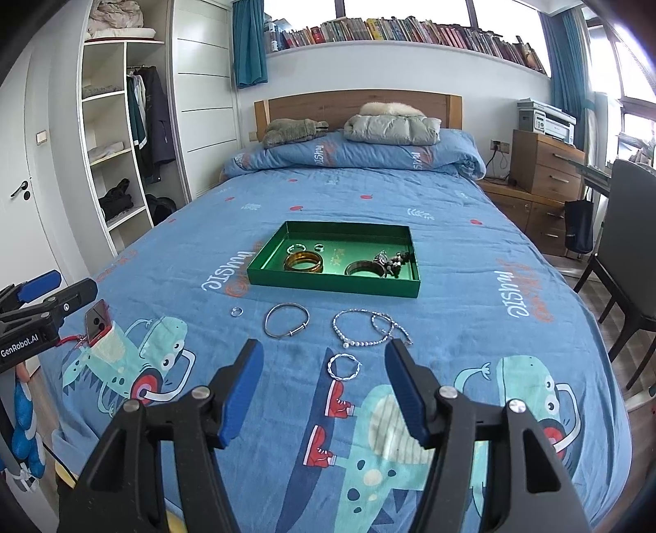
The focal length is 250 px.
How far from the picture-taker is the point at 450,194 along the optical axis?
2.999 feet

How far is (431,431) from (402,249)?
503mm

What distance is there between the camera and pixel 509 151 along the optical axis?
1357 mm

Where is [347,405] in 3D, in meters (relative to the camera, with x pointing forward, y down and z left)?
(0.258, 0.147, -0.026)

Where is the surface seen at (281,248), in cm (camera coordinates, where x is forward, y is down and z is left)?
(56.1, -6.2, 9.6)

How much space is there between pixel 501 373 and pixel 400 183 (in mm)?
927

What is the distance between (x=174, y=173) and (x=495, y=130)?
2337 millimetres

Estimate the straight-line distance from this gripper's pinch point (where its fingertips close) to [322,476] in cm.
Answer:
17.6

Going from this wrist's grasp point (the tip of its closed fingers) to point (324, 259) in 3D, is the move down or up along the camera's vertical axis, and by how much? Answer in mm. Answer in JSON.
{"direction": "up", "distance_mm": 70}

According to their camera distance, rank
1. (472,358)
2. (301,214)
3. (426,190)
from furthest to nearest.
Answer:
(426,190), (301,214), (472,358)

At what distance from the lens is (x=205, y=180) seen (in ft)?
5.221

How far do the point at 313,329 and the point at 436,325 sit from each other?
0.595 feet

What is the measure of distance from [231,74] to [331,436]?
7.893 feet

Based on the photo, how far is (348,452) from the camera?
0.214 meters

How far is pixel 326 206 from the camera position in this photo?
78.5 centimetres

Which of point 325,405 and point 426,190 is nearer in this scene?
point 325,405

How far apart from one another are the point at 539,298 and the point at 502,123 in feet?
5.766

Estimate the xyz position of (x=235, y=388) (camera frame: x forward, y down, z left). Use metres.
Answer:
(0.080, 0.040, 0.032)

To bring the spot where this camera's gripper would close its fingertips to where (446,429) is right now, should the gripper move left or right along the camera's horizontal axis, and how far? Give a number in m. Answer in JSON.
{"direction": "right", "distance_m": 0.036}

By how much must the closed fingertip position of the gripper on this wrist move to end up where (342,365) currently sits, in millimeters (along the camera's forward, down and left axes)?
(175, 76, -21)

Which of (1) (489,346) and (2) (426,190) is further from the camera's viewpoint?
(2) (426,190)

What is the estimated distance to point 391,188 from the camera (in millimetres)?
942

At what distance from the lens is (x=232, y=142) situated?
1.794 m

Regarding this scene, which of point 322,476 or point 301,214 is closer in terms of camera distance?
point 322,476

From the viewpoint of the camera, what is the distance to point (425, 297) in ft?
1.302

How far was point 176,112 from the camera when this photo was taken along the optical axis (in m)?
1.157

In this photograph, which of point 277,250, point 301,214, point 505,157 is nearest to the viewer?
point 277,250
